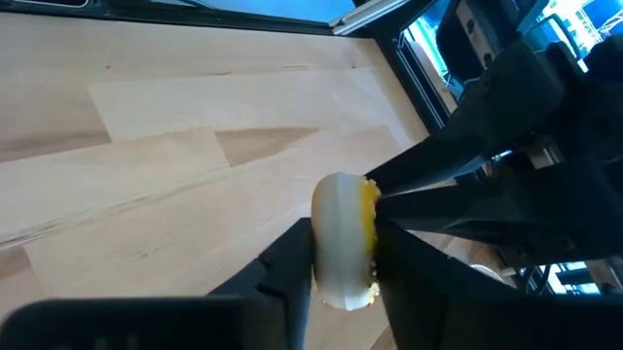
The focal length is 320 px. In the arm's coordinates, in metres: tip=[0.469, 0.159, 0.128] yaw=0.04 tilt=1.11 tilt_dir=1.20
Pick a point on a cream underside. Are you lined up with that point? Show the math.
Cream underside: pixel (326, 233)
Going straight down, the gripper lands at: (347, 229)
Error right in the picture ≈ -0.013 m
Error up in the picture ≈ -0.007 m
Picture right, in the arm's axes = (cos(yaw), sin(yaw)) = (cos(0.04), sin(0.04)) = (0.999, 0.040)
Picture up, in the arm's axes = (-sin(yaw), cos(yaw)) = (-0.040, 0.999)
Move = error right * picture right + error up * picture up = -0.013 * (0.999, 0.040) + (-0.007) * (-0.040, 0.999) = (-0.013, -0.008) m
Target = tip + move = (0.469, 0.159) + (-0.013, -0.008) = (0.456, 0.151) m
Distance to move = sqrt((-0.013)^2 + (-0.008)^2) = 0.015 m
Lined up (within 0.02 m)? 0.015 < 0.02, so yes
